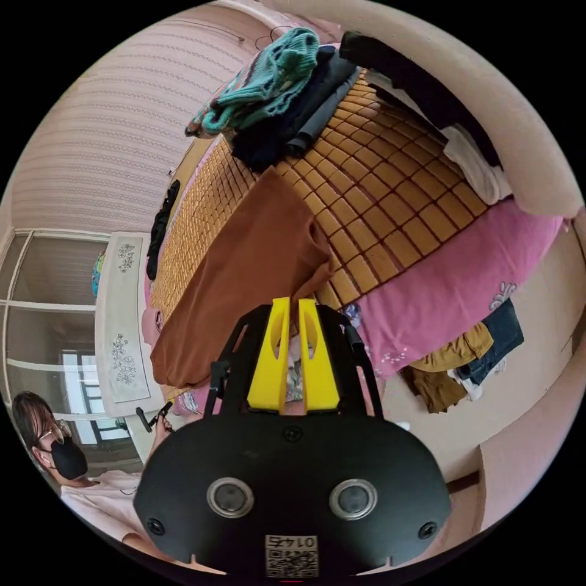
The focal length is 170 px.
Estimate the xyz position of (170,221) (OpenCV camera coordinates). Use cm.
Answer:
(-72.8, -45.1, 79.3)

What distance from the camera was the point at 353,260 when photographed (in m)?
0.167

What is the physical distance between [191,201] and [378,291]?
735 mm

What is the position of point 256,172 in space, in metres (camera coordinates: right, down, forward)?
(-0.076, -0.251, 0.282)

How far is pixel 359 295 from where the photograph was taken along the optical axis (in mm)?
163

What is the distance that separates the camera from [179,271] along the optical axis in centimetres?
54.7

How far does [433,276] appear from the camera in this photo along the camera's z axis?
121mm

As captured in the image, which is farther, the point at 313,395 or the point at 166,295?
the point at 166,295

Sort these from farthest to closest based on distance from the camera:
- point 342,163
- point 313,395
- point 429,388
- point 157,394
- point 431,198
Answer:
point 157,394, point 429,388, point 342,163, point 431,198, point 313,395

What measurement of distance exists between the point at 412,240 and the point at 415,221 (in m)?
0.019

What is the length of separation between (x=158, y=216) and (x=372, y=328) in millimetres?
1347

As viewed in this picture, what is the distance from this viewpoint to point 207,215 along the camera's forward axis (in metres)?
0.415

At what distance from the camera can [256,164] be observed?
242 mm

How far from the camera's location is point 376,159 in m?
0.144

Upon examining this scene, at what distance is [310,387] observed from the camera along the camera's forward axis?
0.064 m

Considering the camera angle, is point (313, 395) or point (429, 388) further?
point (429, 388)

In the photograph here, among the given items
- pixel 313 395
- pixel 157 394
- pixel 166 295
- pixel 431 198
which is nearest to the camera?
pixel 313 395

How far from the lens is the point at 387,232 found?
145mm

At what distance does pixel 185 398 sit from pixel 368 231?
785 millimetres

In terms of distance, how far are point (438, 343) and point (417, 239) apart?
0.108 m

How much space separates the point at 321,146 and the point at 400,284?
22.3cm

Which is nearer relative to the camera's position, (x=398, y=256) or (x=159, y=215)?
(x=398, y=256)

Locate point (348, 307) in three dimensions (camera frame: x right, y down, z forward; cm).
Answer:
(5.7, 1.0, 17.3)
